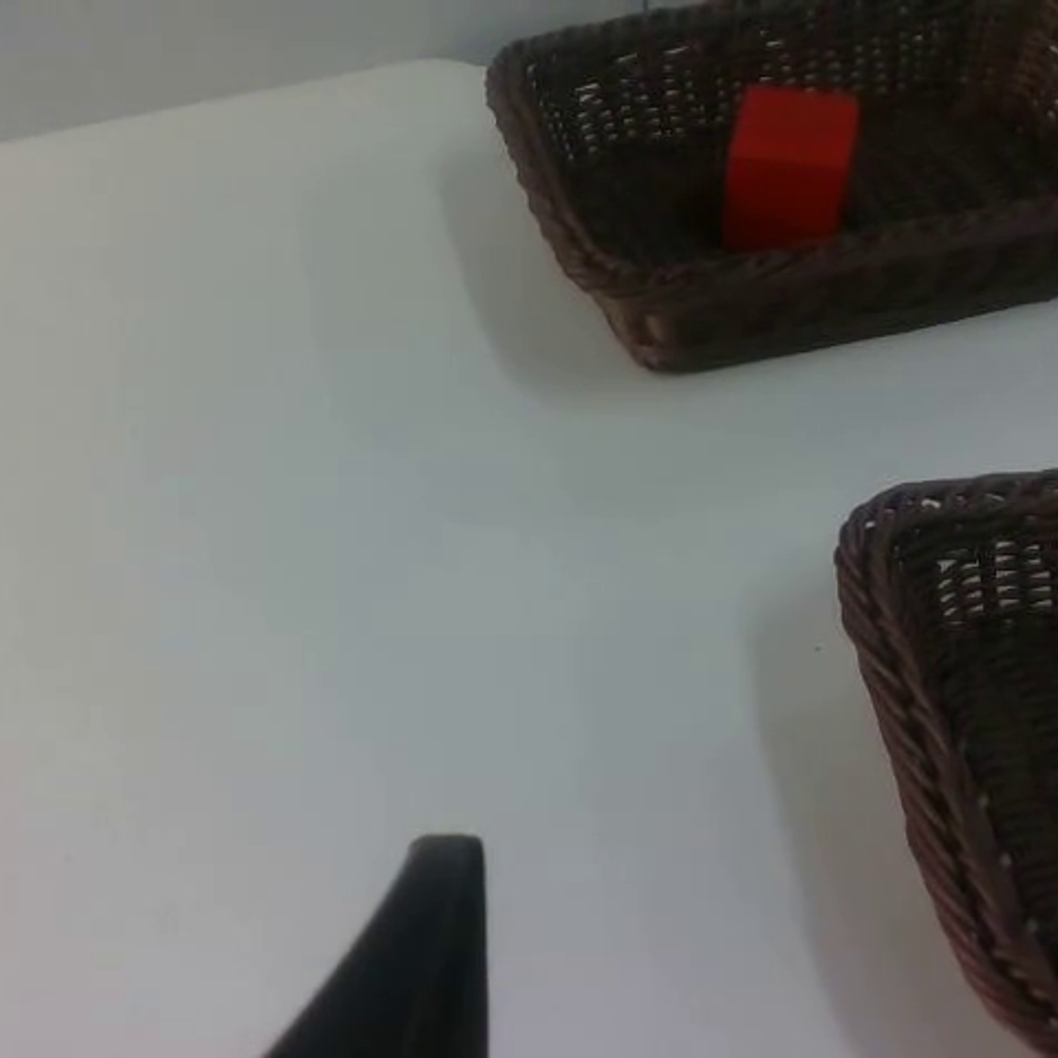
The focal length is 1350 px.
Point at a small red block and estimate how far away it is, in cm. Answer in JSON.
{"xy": [794, 137], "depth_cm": 56.7}
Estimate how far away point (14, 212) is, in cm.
67.4
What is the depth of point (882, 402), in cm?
56.3
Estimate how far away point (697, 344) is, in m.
0.559
